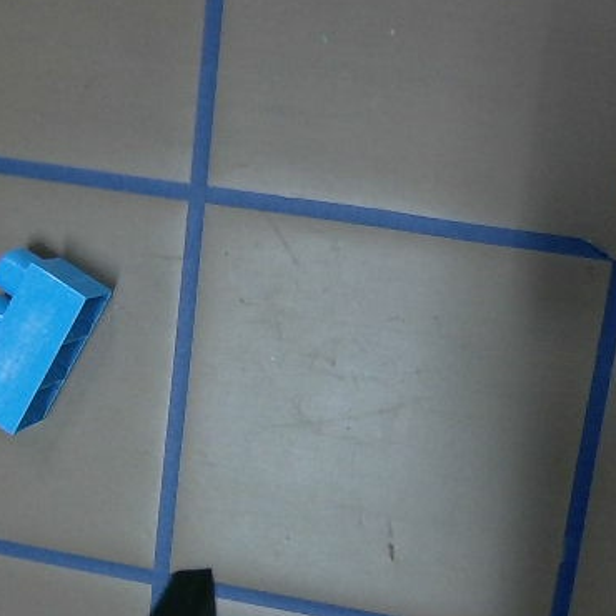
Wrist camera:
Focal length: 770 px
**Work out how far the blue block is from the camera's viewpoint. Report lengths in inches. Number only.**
16.9

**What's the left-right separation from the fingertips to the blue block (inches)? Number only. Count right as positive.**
-8.5

